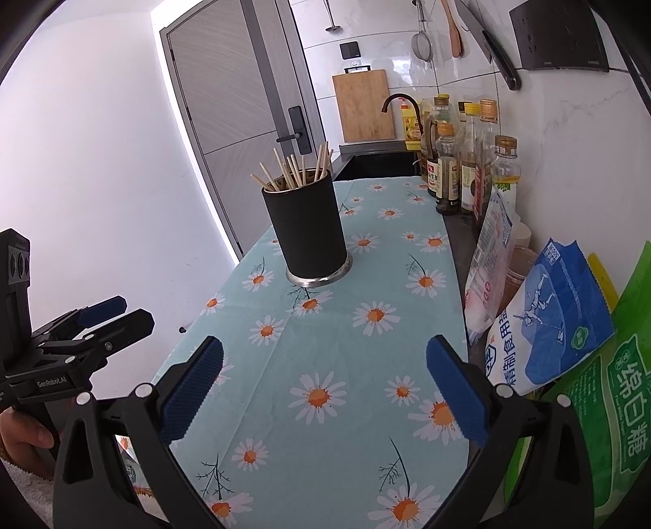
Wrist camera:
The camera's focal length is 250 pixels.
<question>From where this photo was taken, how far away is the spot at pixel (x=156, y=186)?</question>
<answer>48.3 in</answer>
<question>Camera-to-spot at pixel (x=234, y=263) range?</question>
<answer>77.9 in</answer>
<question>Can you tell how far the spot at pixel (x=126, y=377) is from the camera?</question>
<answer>39.8 in</answer>
